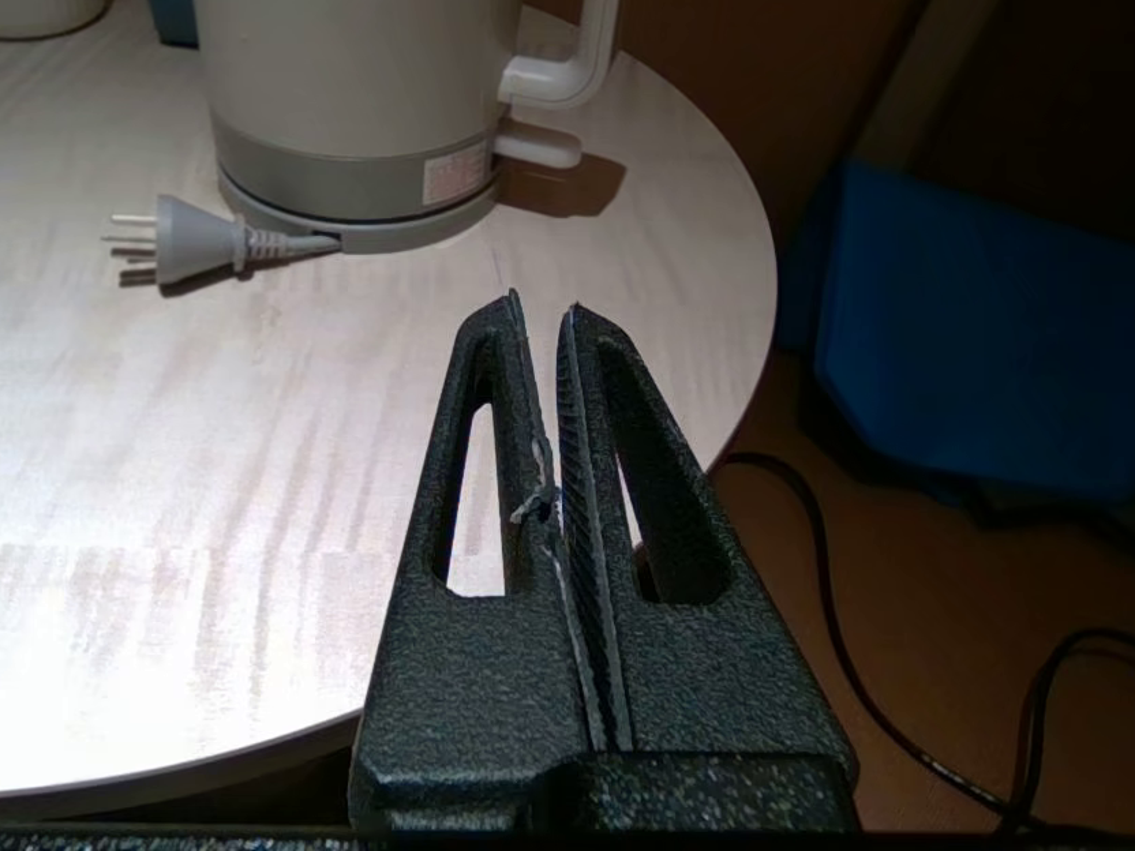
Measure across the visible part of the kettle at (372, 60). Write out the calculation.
Real size ≈ 16.6 cm
Edges: (205, 60), (609, 60)
Apparent size = 609 - 205 = 404 px
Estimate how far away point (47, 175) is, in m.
0.417
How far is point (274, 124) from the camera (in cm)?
35.4
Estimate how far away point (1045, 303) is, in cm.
68.6
